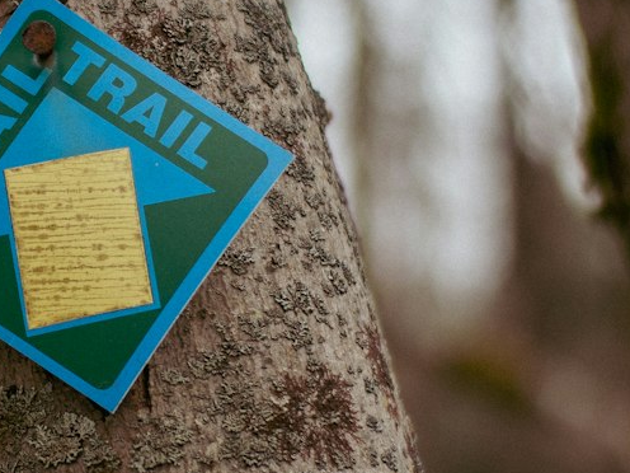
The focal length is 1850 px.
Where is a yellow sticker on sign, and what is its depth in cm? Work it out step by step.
Pixel: (79, 237)
Opposite edges: (70, 158), (85, 317)
Size in the image = √((85 − 70)² + (317 − 158)²) = 160 px
Real size ≈ 5.2 cm
Depth = focal length × real size ÷ size in the image = 1850 × 5.2 ÷ 160 = 60.1 cm
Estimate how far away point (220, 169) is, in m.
0.608
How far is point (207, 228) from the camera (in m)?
0.603
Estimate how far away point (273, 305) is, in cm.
59.6
